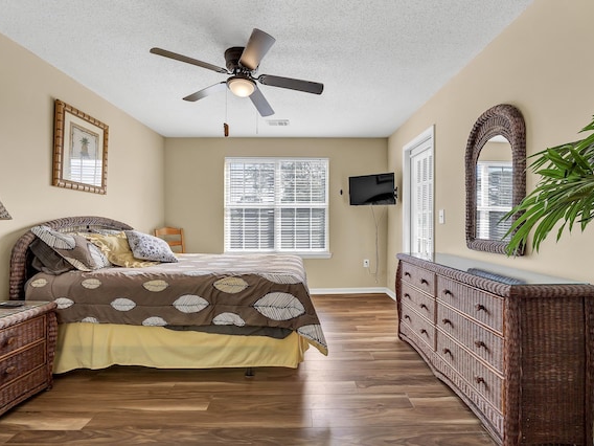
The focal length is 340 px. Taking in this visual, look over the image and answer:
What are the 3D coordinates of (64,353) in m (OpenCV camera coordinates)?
(-1.68, 0.94, 2.50)

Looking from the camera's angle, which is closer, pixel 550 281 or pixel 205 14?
pixel 550 281

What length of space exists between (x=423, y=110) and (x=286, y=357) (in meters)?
3.02

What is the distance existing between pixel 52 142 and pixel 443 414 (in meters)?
3.58

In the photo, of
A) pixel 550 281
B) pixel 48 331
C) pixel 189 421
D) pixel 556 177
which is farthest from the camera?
pixel 48 331

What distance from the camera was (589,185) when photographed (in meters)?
0.77

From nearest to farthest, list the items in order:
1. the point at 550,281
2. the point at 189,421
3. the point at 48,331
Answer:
1. the point at 550,281
2. the point at 189,421
3. the point at 48,331

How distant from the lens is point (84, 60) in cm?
281

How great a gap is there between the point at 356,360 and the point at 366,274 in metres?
2.53

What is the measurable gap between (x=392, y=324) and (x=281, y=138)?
309 centimetres

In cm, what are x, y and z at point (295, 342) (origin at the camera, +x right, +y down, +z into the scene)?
(-1, 87, 246)

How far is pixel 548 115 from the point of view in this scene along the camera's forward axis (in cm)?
190

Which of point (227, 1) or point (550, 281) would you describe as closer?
point (550, 281)

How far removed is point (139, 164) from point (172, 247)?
1.27m

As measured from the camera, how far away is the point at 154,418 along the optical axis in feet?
6.59

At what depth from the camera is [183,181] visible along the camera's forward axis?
518 centimetres

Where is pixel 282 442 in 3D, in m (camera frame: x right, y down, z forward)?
(-0.07, 1.14, 1.77)

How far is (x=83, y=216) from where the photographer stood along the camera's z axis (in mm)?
3343

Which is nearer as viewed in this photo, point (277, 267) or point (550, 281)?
point (550, 281)

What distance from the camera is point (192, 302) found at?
96.1 inches

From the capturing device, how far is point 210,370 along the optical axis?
2.63 m

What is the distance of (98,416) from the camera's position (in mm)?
2038

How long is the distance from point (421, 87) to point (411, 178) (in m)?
1.43
